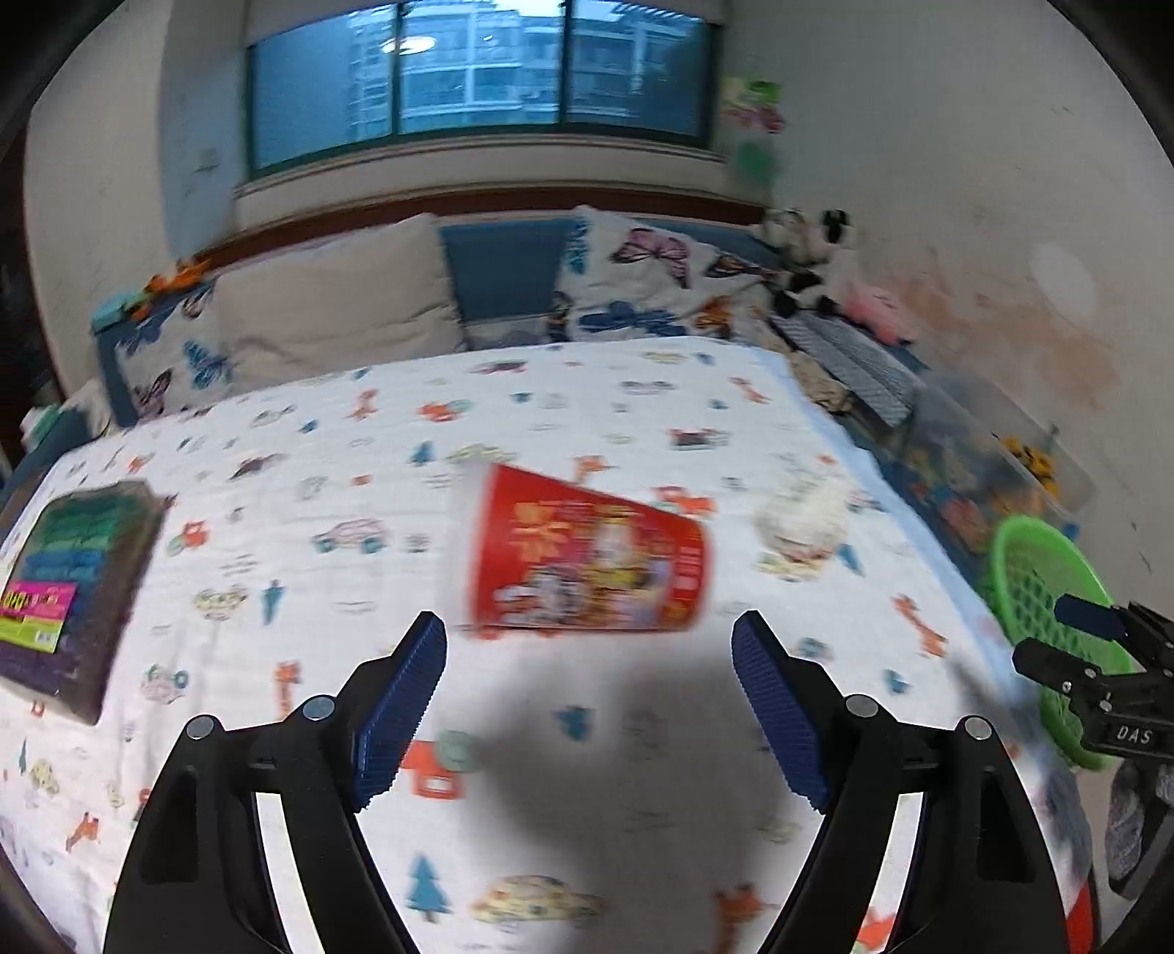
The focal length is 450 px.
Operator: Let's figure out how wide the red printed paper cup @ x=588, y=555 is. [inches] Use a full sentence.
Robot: The red printed paper cup @ x=588, y=555 is approximately 2.5 inches in width.
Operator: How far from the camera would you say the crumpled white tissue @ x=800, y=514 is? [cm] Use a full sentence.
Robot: The range from the camera to the crumpled white tissue @ x=800, y=514 is 24.0 centimetres.
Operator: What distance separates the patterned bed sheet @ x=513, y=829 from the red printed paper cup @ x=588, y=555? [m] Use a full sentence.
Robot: The direct distance between the patterned bed sheet @ x=513, y=829 and the red printed paper cup @ x=588, y=555 works out to 0.123 metres.
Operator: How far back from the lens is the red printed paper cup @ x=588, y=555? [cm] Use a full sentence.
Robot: Along the camera's viewing axis, the red printed paper cup @ x=588, y=555 is 18.4 centimetres out.
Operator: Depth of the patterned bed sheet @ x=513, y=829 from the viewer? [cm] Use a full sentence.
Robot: The patterned bed sheet @ x=513, y=829 lies at roughly 15.0 centimetres from the camera.
